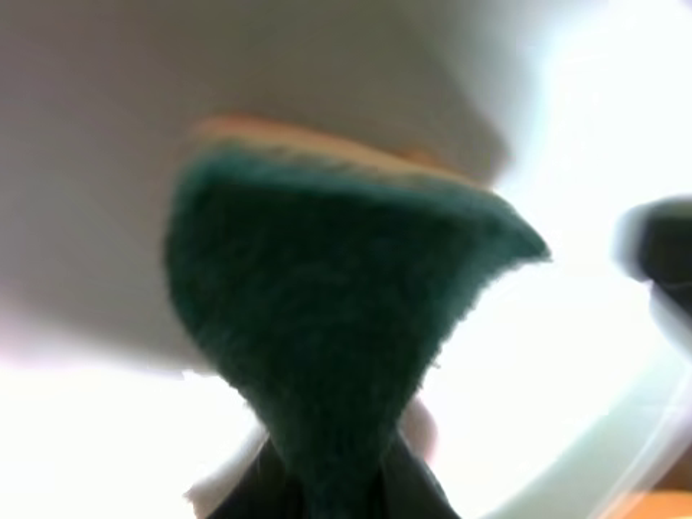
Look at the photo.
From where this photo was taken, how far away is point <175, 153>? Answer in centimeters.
7.5 centimeters.
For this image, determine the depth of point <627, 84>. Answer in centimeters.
9.5 centimeters.
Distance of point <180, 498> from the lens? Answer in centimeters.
10.9 centimeters.
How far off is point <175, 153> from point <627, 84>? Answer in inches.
3.5 inches.
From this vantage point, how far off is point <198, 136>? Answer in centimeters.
7.5 centimeters.
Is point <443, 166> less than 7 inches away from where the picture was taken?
Yep.
